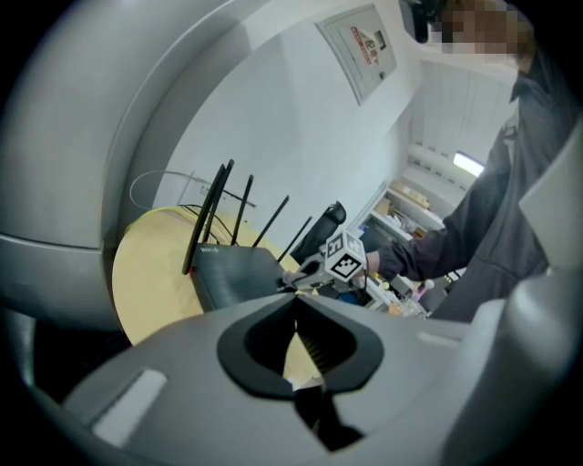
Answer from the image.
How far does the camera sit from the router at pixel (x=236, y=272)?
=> Its depth is about 10.5 inches.
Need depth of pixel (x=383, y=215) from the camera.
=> Depth: 70.7 inches.
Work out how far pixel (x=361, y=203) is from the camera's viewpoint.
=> Somewhere near 67.1 inches.
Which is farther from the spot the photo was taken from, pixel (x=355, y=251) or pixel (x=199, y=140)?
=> Pixel (x=199, y=140) is farther.
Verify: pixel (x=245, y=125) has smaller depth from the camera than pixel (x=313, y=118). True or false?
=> true
